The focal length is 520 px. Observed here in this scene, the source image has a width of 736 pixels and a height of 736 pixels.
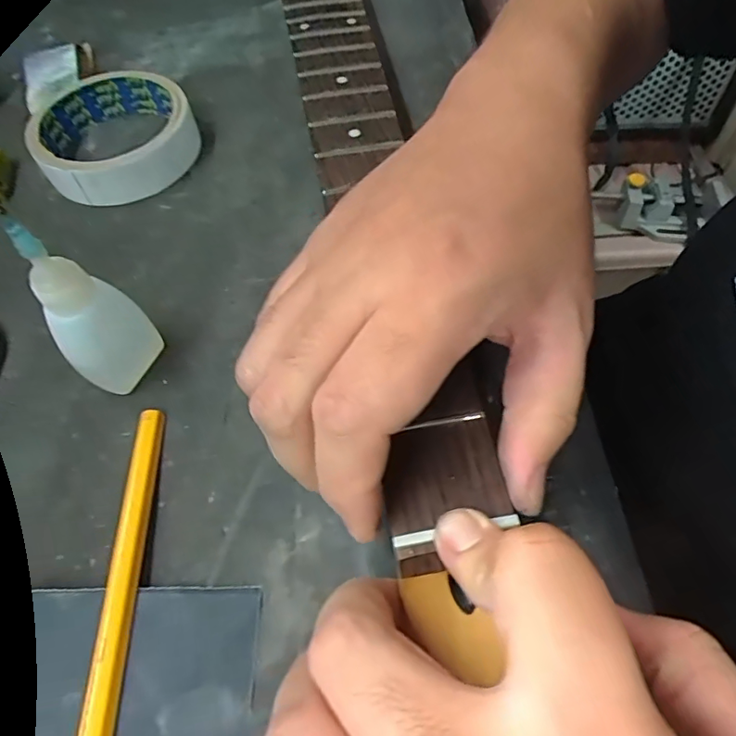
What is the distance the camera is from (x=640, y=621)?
0.486 feet

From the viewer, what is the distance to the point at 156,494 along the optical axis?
20.1cm

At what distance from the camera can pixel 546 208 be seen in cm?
16.4

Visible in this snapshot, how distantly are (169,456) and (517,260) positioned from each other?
0.153 metres

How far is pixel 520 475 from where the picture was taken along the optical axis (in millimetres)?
166

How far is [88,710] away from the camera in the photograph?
15.6cm

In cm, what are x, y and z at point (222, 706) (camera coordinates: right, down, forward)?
(-4.6, 10.7, 16.3)

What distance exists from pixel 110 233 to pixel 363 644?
0.253 metres

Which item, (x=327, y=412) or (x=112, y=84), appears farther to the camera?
(x=112, y=84)

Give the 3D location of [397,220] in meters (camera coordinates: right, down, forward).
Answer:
(0.009, -0.046, 0.159)

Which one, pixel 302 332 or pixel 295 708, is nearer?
pixel 295 708

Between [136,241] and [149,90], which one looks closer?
[136,241]

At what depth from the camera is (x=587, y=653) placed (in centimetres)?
10.5

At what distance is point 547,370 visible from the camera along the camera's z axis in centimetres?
16.9

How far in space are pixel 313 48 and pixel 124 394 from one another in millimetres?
232

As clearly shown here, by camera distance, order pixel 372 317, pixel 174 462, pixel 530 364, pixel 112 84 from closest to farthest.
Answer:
pixel 372 317
pixel 530 364
pixel 174 462
pixel 112 84

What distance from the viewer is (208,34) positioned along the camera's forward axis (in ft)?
1.234

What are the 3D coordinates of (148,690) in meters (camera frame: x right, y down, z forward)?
(-0.069, 0.102, 0.163)

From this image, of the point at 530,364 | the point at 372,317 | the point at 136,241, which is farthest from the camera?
the point at 136,241

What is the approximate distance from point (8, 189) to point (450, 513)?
1.010 feet

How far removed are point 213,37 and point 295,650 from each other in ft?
1.311

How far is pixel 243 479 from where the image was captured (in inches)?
8.02

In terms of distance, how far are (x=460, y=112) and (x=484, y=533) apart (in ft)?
0.485
